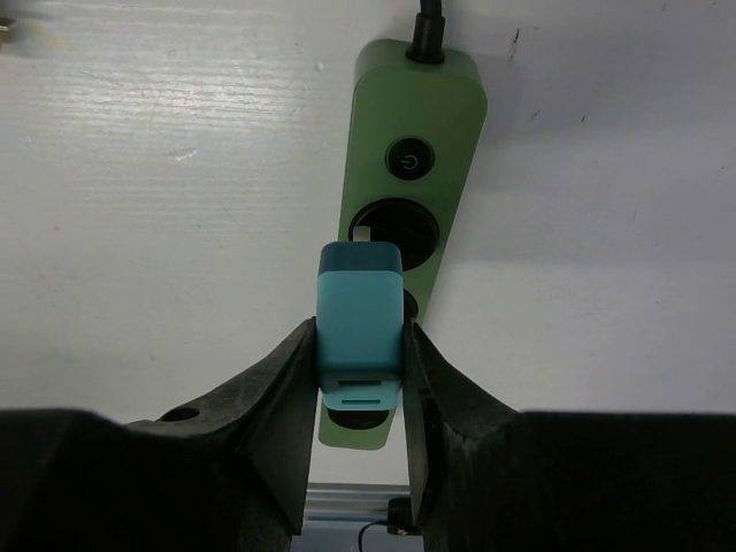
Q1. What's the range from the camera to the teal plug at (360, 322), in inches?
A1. 5.3 inches.

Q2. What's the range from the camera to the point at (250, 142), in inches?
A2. 7.5 inches.

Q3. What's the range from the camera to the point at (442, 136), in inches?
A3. 6.2 inches.

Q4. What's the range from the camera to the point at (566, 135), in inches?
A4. 7.3 inches.

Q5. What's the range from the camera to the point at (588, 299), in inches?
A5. 9.8 inches.

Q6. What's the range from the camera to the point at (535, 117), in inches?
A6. 7.1 inches.

